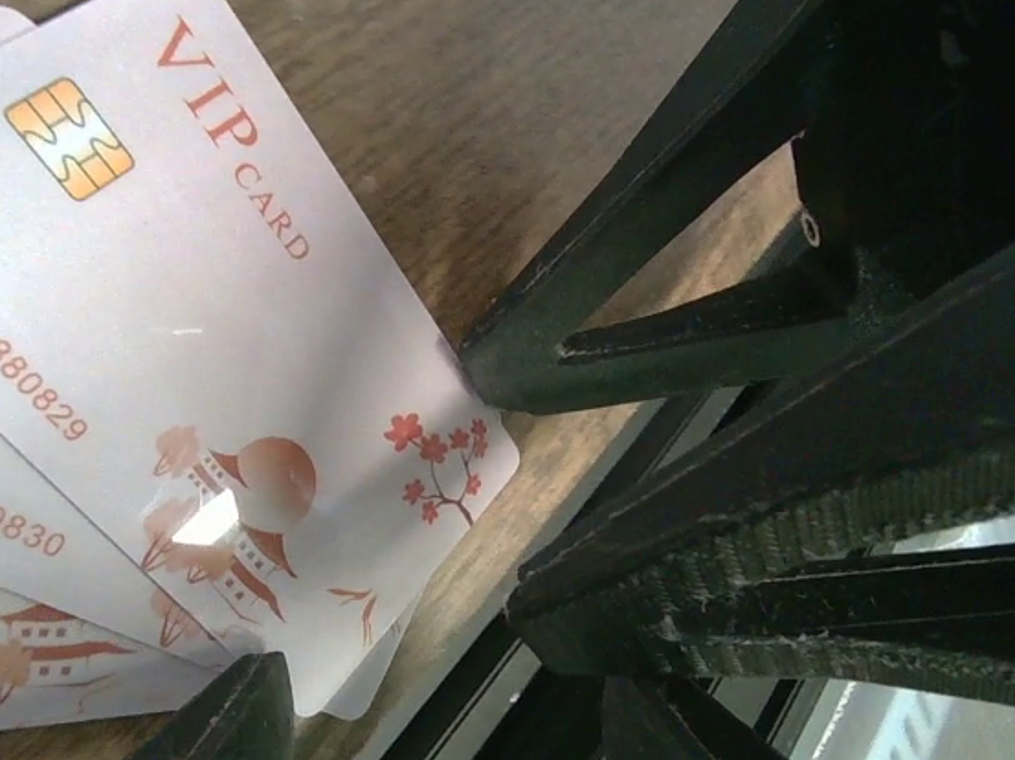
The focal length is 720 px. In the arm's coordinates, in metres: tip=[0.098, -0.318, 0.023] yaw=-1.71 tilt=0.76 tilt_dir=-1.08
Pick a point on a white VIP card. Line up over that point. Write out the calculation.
White VIP card: at (103, 226)
Where the gripper would land: (384, 660)
Gap right in the image ≈ -0.039 m
Gap up in the image ≈ 0.059 m
Image right, in the arm's axes = (cos(yaw), sin(yaw)) = (cos(-1.71), sin(-1.71)) = (-0.139, -0.990)
Image up, in the arm's axes = (-sin(yaw), cos(yaw)) = (0.990, -0.139)
Move = gap right * image right + gap up * image up = -0.039 * (-0.139, -0.990) + 0.059 * (0.990, -0.139) = (0.064, 0.030) m
Target = tip + move = (0.098, -0.318) + (0.064, 0.030) = (0.162, -0.288) m
Distance to move = sqrt(0.064^2 + 0.030^2) = 0.071 m
Lined up before moving (within 0.02 m)? 0.071 >= 0.02, so no
